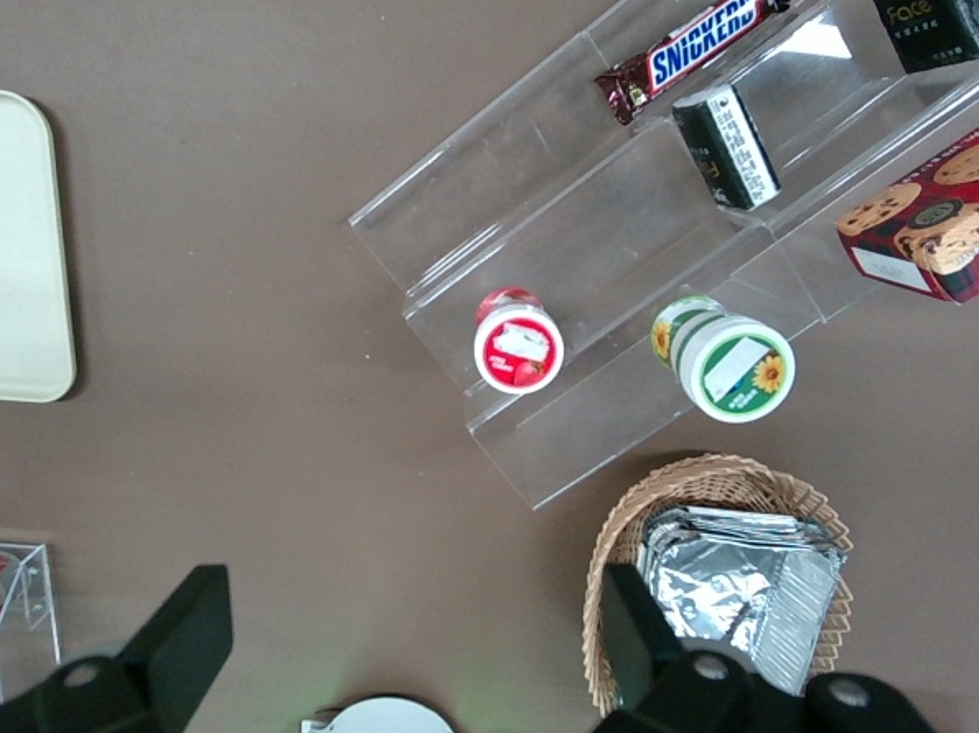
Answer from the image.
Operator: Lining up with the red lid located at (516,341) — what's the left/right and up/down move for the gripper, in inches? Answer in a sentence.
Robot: It needs 1.7 inches right and 1.1 inches up.
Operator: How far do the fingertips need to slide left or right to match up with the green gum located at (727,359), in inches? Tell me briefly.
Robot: Should be 5.8 inches right.
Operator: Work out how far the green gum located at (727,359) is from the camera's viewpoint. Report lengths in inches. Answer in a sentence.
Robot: The depth is 12.8 inches.
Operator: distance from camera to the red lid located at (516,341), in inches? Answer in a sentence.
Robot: The red lid located at (516,341) sits about 15.3 inches away.
